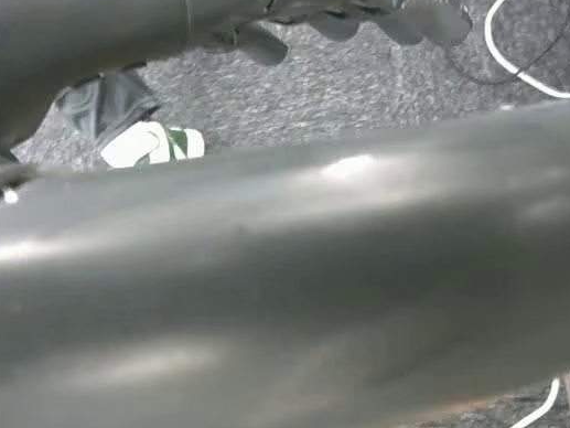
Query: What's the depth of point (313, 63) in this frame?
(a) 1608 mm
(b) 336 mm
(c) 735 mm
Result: c
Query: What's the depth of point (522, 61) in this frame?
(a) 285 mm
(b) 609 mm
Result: b
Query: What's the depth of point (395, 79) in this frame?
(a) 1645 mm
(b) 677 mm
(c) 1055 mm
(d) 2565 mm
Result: b
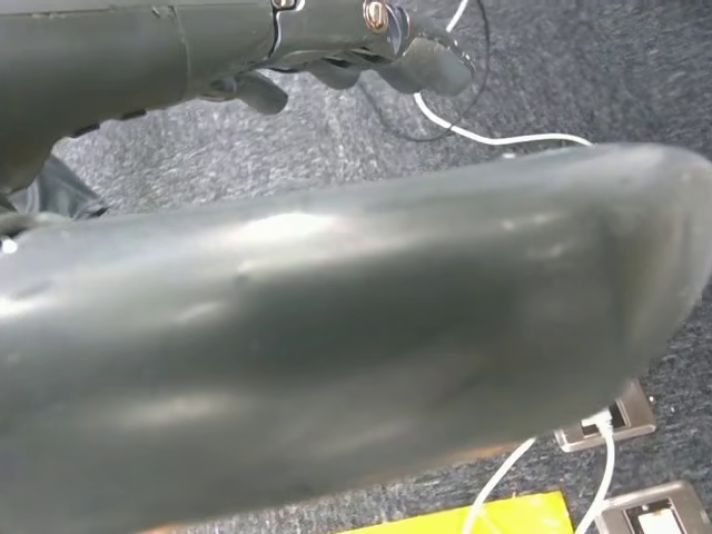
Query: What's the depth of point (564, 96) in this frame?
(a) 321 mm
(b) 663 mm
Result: b
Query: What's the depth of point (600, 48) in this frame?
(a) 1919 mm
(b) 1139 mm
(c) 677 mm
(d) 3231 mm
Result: c
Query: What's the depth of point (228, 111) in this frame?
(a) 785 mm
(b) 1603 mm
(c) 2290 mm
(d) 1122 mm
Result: a
